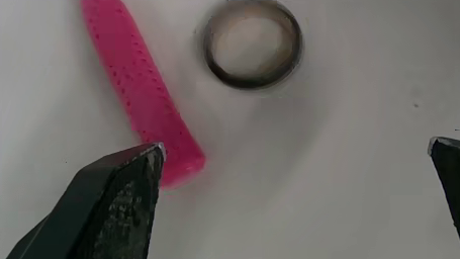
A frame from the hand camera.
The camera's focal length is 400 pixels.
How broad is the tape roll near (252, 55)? about 0.042 meters
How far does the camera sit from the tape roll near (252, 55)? about 0.170 meters
